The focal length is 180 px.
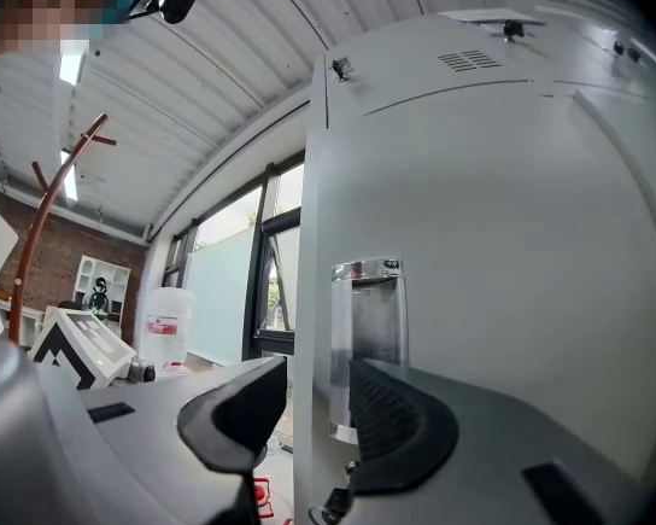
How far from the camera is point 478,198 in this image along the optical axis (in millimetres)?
98

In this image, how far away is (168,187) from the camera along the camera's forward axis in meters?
1.97

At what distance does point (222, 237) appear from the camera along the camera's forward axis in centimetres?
182.7

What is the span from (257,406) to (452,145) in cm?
20.8

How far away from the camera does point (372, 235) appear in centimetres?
12.9

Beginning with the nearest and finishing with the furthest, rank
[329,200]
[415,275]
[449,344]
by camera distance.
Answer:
[449,344] → [415,275] → [329,200]

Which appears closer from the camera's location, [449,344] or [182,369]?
[449,344]

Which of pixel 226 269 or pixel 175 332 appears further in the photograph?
pixel 226 269

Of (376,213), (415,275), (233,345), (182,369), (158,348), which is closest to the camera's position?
(415,275)

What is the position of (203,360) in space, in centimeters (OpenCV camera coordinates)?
(-124.2, 98.1, 145.0)

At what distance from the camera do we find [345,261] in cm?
13.4

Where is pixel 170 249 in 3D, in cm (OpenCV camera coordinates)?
(-285.1, -26.6, 265.0)

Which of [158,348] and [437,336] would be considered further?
[158,348]

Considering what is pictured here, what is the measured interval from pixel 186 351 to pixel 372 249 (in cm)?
126.3

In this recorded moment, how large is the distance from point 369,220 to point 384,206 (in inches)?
0.57

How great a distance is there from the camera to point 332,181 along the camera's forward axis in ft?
0.54

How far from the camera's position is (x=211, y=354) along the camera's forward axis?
1402 mm

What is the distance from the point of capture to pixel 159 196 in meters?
2.08

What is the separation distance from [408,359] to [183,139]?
242.4 centimetres

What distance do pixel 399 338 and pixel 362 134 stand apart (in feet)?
0.61

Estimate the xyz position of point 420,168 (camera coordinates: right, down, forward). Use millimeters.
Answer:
(71, -72, 124)

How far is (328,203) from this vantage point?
158 mm

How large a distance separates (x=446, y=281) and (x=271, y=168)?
178.3cm
